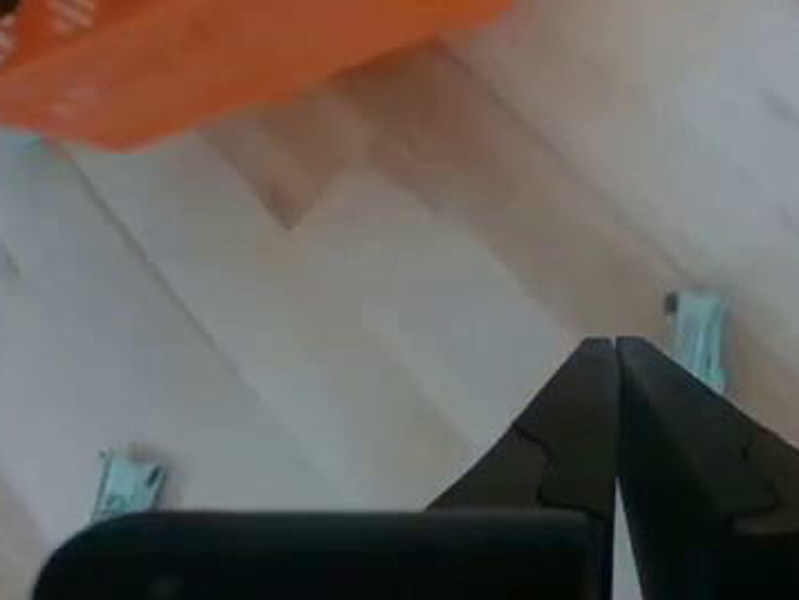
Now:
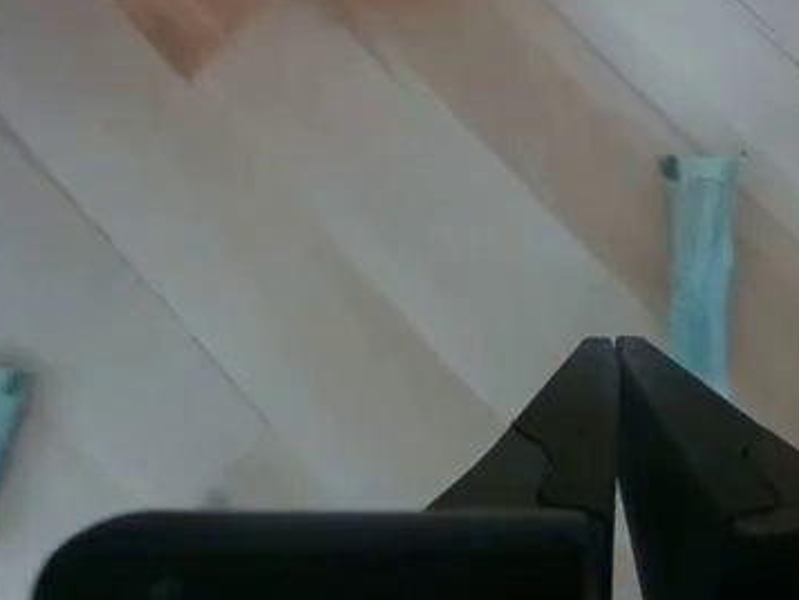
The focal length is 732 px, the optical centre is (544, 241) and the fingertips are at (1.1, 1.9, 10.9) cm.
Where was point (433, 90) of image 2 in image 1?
[480, 239]
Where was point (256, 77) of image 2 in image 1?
[340, 228]
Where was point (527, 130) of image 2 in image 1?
[554, 272]
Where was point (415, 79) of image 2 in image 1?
[467, 231]
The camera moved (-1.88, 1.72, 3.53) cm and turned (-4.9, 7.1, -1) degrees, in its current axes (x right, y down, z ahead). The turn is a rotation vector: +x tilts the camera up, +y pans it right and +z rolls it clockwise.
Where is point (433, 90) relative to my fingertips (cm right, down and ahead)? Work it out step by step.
In image 1: (480, 239)
Lens distortion: small
Without the rotation = (480, 239) rotated by (4.9, -7.1, 1) degrees = (387, 174)
Shift in y = 174 − 90 = 84 px
Pixels from centre = 174 − 241 = -67 px
Depth = (focal length × move down − pixels from centre × move ahead) ÷ shift = (732 × 1.72 − (-67) × 3.53) ÷ 84 = (1259.04 − (-236.51)) ÷ 84 = 1495.55 ÷ 84 = 17.8 cm
Right of the camera = (x − centre x) × depth ÷ focal length = (433 − 544) × 17.8 ÷ 732 = -2.7 cm
Down from the camera = (y − centre y) × depth ÷ focal length = (90 − 241) × 17.8 ÷ 732 = -3.7 cm
Offset = (right, down, depth) − fingertips = (-2.7, -3.7, 17.8) − (1.1, 1.9, 10.9) = (-3.8, -5.6, 6.9) cm
If I closed now, would that point be between the fingertips? no
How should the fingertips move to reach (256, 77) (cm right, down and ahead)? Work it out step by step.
In image 1: (340, 228)
Lens distortion: small
Without the rotation = (340, 228) rotated by (4.9, -7.1, 1) degrees = (238, 159)
Shift in y = 159 − 77 = 82 px
Pixels from centre = 159 − 241 = -82 px
Depth = (focal length × move down − pixels from centre × move ahead) ÷ shift = (732 × 1.72 − (-82) × 3.53) ÷ 82 = (1259.04 − (-289.46)) ÷ 82 = 1548.5 ÷ 82 = 18.9 cm
Right of the camera = (x − centre x) × depth ÷ focal length = (256 − 544) × 18.9 ÷ 732 = -7.4 cm
Down from the camera = (y − centre y) × depth ÷ focal length = (77 − 241) × 18.9 ÷ 732 = -4.2 cm
Offset = (right, down, depth) − fingertips = (-7.4, -4.2, 18.9) − (1.1, 1.9, 10.9) = (-8.5, -6.1, 8.0) cm
If I closed now, would that point be between the fingertips? no
